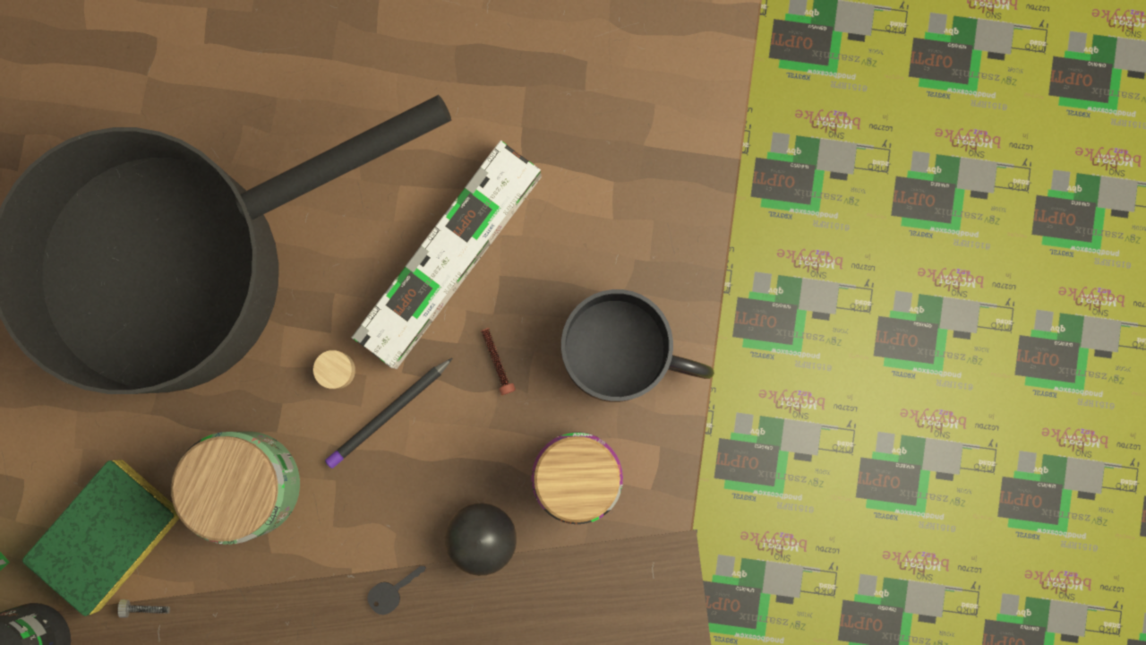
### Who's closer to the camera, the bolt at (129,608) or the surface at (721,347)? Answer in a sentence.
The bolt at (129,608) sits closer.

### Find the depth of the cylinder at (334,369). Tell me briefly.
4.5 feet from the camera.

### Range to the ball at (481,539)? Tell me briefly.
Estimated at 4.4 feet.

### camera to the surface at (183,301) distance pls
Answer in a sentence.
It's 4.6 feet away.

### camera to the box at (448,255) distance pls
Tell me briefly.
Roughly 4.5 feet.

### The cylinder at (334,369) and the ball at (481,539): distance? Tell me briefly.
Somewhere around 0.6 feet.

